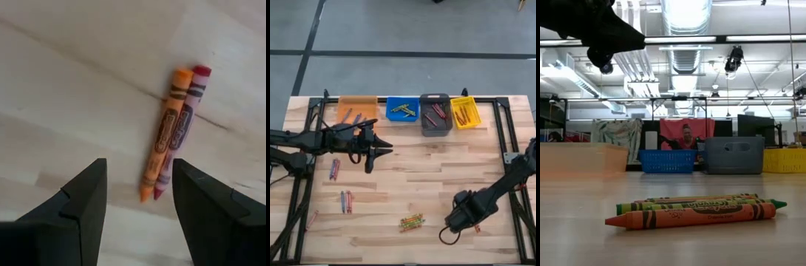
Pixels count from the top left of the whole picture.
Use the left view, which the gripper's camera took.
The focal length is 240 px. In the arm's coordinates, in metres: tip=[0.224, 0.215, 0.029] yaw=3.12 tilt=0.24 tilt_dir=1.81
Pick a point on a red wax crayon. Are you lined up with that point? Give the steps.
Red wax crayon: pixel (185, 121)
Going straight down, the gripper lands at: (136, 128)
Gap right in the image ≈ 0.026 m
Gap up in the image ≈ 0.008 m
Image right, in the arm's axes = (cos(yaw), sin(yaw)) = (cos(3.12), sin(3.12)) = (-1.000, 0.022)
Image up, in the arm's axes = (-sin(yaw), cos(yaw)) = (-0.022, -1.000)
Move = gap right × image right + gap up × image up = 0.026 × (-1.000, 0.022) + 0.008 × (-0.022, -1.000) = (-0.026, -0.007) m
New position = tip + move = (0.224, 0.215) + (-0.026, -0.007) = (0.198, 0.208) m
Length of the move = √((-0.026)² + (-0.007)²) = 0.027 m
Lined up (within 0.02 m)? 0.027 ≥ 0.02, so no
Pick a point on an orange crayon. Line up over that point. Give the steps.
Orange crayon: pixel (162, 140)
Going straight down, the gripper lands at: (136, 128)
Gap right in the image ≈ 0.015 m
Gap up in the image ≈ -0.005 m
Image right, in the arm's axes = (cos(yaw), sin(yaw)) = (cos(3.12), sin(3.12)) = (-1.000, 0.022)
Image up, in the arm's axes = (-sin(yaw), cos(yaw)) = (-0.022, -1.000)
Move = gap right × image right + gap up × image up = 0.015 × (-1.000, 0.022) + (-0.005) × (-0.022, -1.000) = (-0.015, 0.005) m
New position = tip + move = (0.224, 0.215) + (-0.015, 0.005) = (0.209, 0.220) m
Length of the move = √((-0.015)² + 0.005²) = 0.016 m
Lined up before moving (within 0.02 m)? 0.016 < 0.02, so yes
